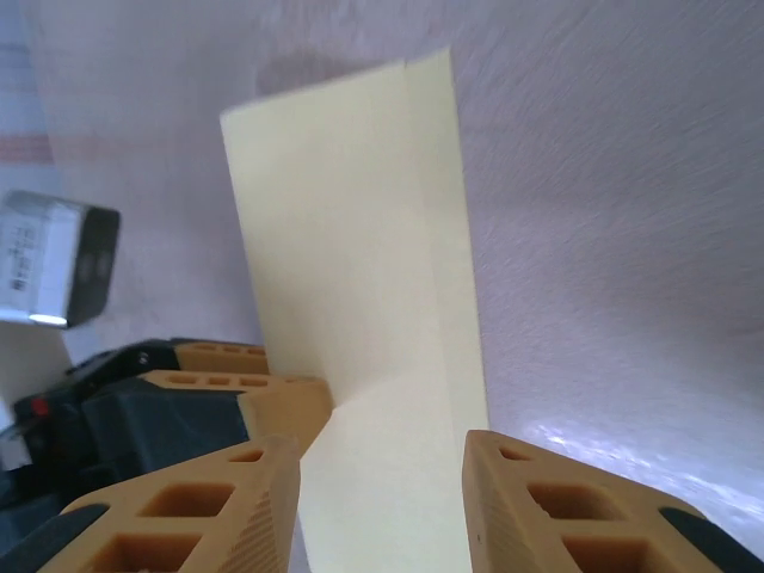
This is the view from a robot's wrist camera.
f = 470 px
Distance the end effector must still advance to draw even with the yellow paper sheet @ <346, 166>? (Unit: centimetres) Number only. 9.4
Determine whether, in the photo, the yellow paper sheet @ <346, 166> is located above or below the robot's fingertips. above
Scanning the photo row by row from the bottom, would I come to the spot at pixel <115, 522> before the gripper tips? yes
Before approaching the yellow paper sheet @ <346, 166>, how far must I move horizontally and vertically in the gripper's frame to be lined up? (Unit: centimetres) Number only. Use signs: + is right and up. (-1.3, 3.6)
